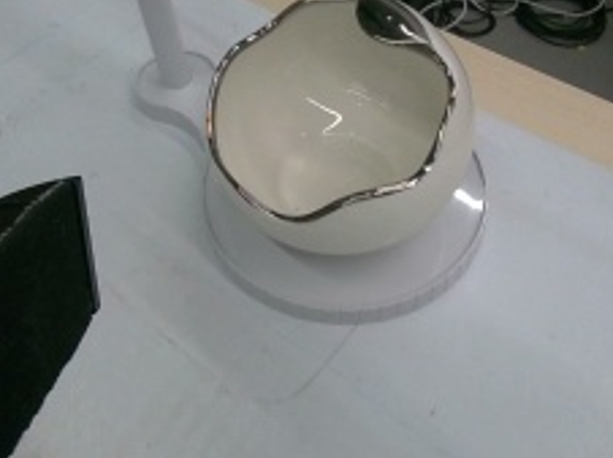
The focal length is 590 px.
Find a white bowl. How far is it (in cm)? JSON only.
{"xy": [340, 115], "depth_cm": 34.7}
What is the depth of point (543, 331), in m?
0.302
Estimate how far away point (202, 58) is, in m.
0.423
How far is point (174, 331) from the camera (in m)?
0.308
